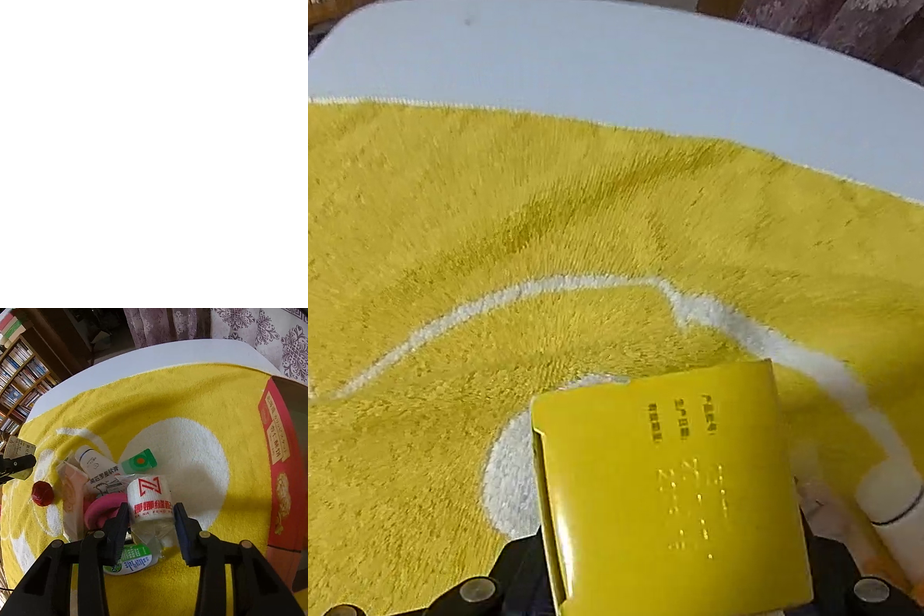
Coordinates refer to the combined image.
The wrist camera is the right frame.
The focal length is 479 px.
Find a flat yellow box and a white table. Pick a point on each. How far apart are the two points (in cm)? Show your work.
Flat yellow box: pixel (671, 495), depth ~ 7.9 cm
White table: pixel (668, 76), depth ~ 26.1 cm
Gap in the image plane ~ 21.0 cm
Depth gap = 26.1 - 7.9 = 18.2 cm
Total distance = sqrt(gap in the image plane**2 + depth gap**2) = sqrt(21.0**2 + 18.2**2) = 27.8 cm
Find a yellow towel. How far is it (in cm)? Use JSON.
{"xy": [434, 311], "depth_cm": 17.8}
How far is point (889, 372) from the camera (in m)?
0.216
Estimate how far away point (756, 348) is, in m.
0.202
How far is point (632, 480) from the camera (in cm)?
8.0
